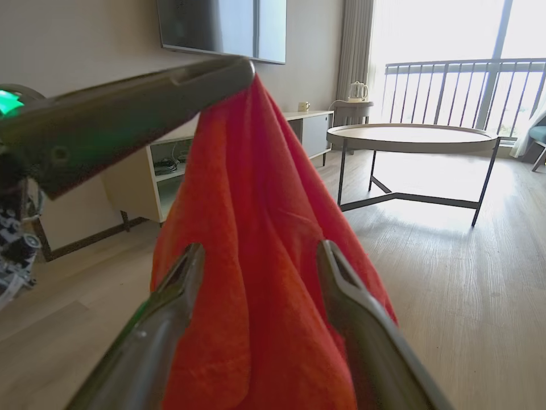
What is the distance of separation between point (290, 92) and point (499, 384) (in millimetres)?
2401

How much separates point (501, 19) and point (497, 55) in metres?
0.30

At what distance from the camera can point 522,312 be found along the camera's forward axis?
87.0cm

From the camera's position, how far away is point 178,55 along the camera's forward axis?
157.1cm

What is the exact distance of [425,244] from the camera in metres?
1.26

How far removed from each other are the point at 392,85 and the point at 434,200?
220.4cm

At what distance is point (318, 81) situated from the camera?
2.94 meters

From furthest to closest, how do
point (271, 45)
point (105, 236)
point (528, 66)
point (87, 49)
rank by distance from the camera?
point (528, 66) > point (271, 45) > point (105, 236) > point (87, 49)

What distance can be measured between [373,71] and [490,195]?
6.427 ft

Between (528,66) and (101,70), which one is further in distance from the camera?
(528,66)

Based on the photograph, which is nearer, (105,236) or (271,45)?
(105,236)

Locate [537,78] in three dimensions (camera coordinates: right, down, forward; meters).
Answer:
(2.424, -1.159, 2.579)

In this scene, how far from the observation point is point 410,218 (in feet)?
4.95

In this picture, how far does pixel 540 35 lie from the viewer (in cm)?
246.0

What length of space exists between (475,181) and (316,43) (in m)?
1.87

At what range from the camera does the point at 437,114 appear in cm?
307.4

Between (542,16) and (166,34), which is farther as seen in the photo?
(542,16)

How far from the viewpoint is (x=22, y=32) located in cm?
98.6

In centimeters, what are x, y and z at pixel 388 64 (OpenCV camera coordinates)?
(126.8, -154.4, 312.0)

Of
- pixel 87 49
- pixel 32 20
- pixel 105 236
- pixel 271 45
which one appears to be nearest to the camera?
pixel 32 20

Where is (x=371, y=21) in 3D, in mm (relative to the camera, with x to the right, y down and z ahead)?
(1012, -1886, 2895)

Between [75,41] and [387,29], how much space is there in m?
3.02

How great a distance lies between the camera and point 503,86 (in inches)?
107.29
